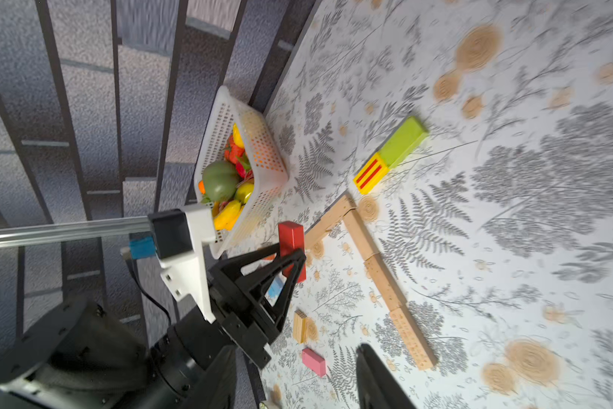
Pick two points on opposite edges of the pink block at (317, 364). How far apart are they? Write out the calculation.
Physical span ≈ 6.1 cm
Opposite edges: (302, 352), (326, 371)
Span in pixels = √((326 - 302)² + (371 - 352)²) = 31 px
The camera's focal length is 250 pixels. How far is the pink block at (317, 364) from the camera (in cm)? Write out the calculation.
Distance = focal length × physical span / span in pixels = 250 × 6.1 / 31 = 49.2 cm
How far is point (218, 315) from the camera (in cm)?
21.8
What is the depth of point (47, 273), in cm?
69.0
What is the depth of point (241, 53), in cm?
52.5
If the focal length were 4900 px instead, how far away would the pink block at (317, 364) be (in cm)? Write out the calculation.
Distance = focal length × physical span / span in pixels = 4900 × 6.1 / 31 = 964.2 cm
